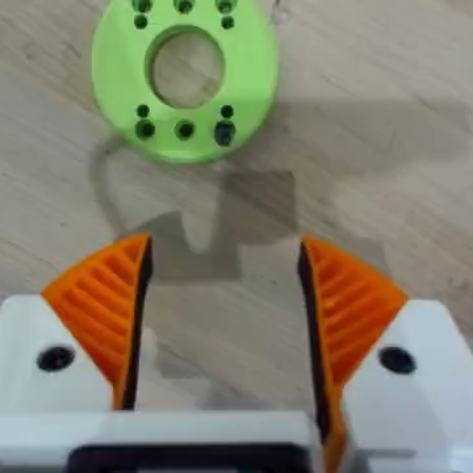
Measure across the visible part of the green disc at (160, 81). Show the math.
Actual span ≈ 8.6 cm
Opposite edges: (93, 81), (276, 81)
Span in pixels = 276 - 93 = 183 px
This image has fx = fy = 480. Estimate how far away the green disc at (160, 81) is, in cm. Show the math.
Depth = focal length · actual span / span in pixels = 480 · 8.6 / 183 = 22.6 cm
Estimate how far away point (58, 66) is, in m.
0.241
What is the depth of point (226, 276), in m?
0.262
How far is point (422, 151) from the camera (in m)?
0.250
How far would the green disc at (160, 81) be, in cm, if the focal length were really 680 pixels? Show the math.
Depth = focal length · actual span / span in pixels = 680 · 8.6 / 183 = 32.0 cm
